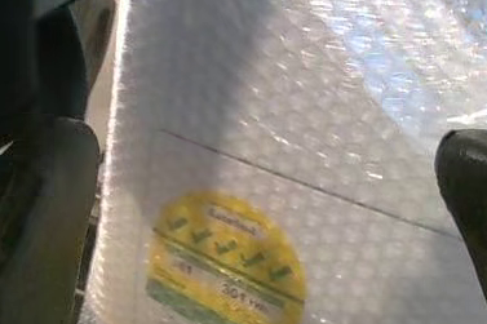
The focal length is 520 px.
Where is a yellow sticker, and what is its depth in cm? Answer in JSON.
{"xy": [226, 270], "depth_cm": 24.8}
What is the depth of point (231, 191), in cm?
23.3
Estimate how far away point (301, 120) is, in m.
0.20
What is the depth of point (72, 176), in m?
0.08
